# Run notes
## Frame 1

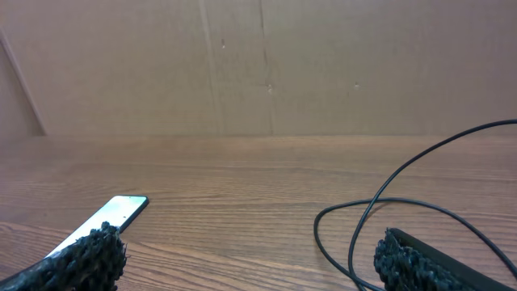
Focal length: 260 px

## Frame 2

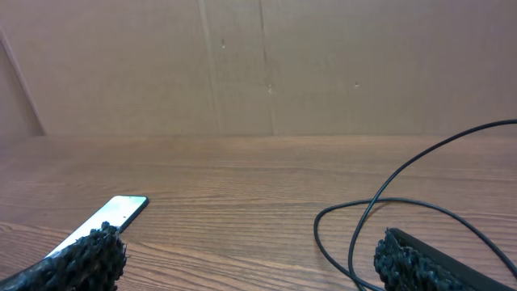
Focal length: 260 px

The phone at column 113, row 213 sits 0.412 m from the gripper's fingertips.
